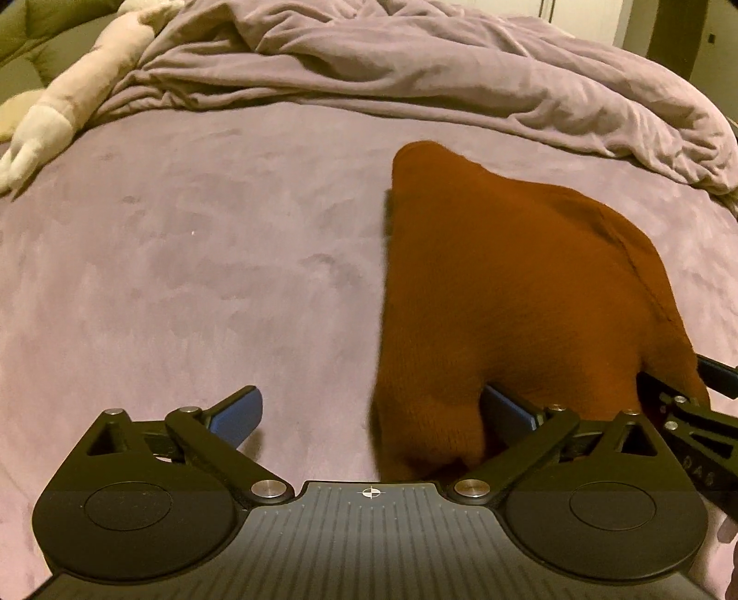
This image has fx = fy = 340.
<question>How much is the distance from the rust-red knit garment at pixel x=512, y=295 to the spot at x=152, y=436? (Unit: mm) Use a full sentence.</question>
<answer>A straight line from the rust-red knit garment at pixel x=512, y=295 to the spot at x=152, y=436 would be 154 millimetres long.</answer>
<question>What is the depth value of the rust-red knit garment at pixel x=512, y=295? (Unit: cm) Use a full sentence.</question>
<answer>The distance from the camera to the rust-red knit garment at pixel x=512, y=295 is 15.3 centimetres.</answer>
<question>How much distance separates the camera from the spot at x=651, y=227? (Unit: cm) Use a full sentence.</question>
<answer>The camera is separated from the spot at x=651, y=227 by 31.7 centimetres.</answer>
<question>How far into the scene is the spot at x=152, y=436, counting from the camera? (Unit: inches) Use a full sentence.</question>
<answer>The distance from the camera to the spot at x=152, y=436 is 3.1 inches.</answer>
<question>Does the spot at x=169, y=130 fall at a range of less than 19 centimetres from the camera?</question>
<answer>no</answer>
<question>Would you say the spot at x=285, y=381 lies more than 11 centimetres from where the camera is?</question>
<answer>yes</answer>
